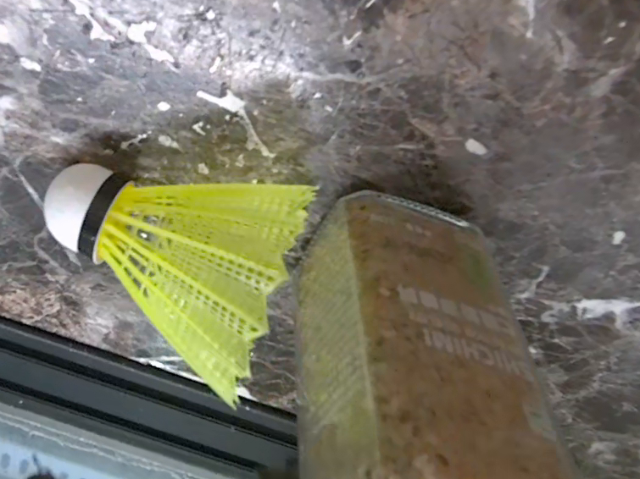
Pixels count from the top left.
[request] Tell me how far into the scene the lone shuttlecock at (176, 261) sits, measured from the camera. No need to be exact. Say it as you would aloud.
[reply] Six inches.
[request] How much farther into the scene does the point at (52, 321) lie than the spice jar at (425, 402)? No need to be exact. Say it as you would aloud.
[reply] Three inches.
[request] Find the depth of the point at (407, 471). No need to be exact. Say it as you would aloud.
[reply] Five inches.
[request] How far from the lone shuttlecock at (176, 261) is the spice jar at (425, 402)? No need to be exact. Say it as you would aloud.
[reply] Three inches.
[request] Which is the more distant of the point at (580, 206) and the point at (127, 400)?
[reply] The point at (127, 400).
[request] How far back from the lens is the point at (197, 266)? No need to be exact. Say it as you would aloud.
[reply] Six inches.
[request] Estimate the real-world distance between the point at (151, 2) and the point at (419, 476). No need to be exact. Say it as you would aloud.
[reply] Five inches.
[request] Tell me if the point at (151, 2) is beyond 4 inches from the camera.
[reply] Yes.
